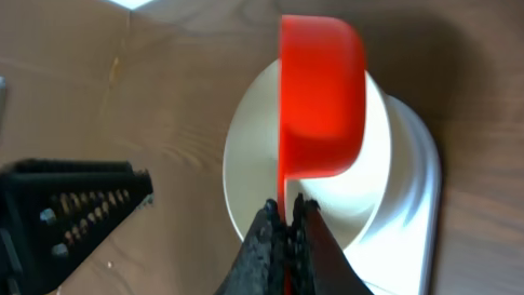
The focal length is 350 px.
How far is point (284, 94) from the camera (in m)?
0.094
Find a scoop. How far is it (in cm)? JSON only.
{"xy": [321, 47], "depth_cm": 10.0}
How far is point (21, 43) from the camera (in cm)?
78.6
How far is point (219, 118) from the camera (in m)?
0.528
